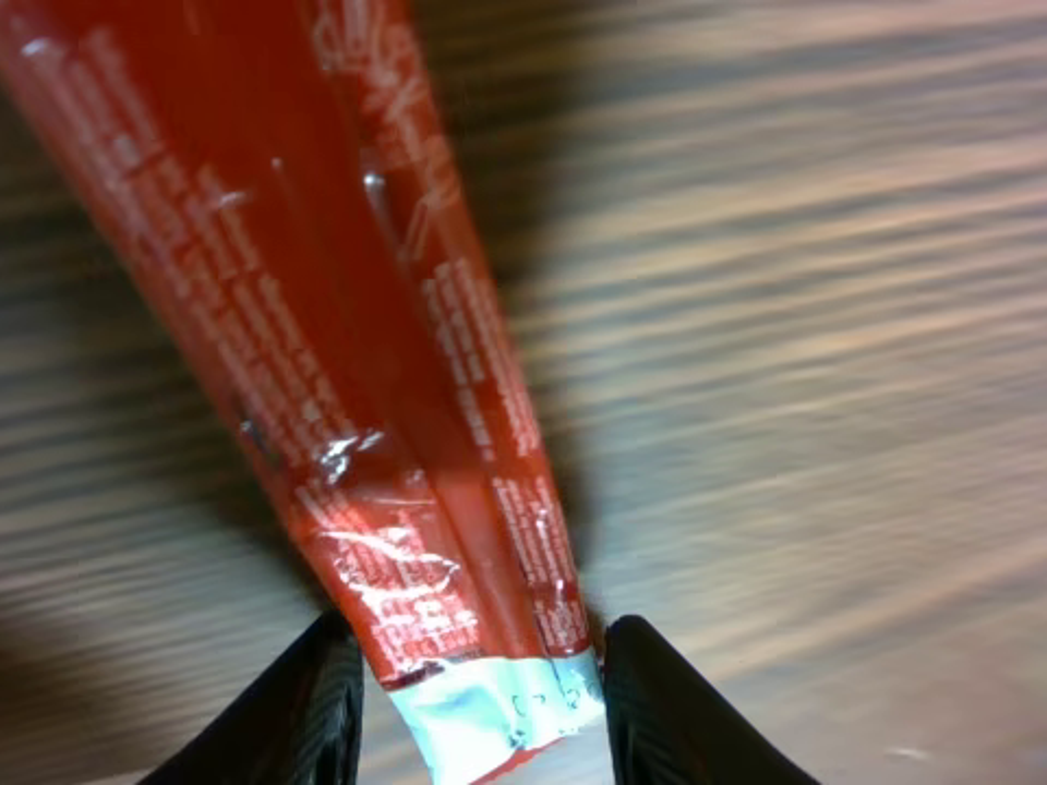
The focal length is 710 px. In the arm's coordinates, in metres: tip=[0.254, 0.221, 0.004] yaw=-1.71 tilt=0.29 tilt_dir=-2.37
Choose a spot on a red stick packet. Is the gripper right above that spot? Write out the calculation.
Red stick packet: pixel (232, 116)
Spot straight below the gripper: (490, 649)
Offset right in the image ≈ -0.021 m
Offset up in the image ≈ 0.069 m
Image right, in the arm's axes = (cos(yaw), sin(yaw)) = (cos(-1.71), sin(-1.71)) = (-0.139, -0.990)
Image up, in the arm's axes = (-sin(yaw), cos(yaw)) = (0.990, -0.139)
Move = offset right · image right + offset up · image up = -0.021 · (-0.139, -0.990) + 0.069 · (0.990, -0.139) = (0.071, 0.011) m
Goal = tip + move = (0.254, 0.221) + (0.071, 0.011) = (0.325, 0.232) m
Distance to move = √(0.071² + 0.011²) = 0.072 m
Lined up (within 0.02 m)? 0.072 ≥ 0.02, so no
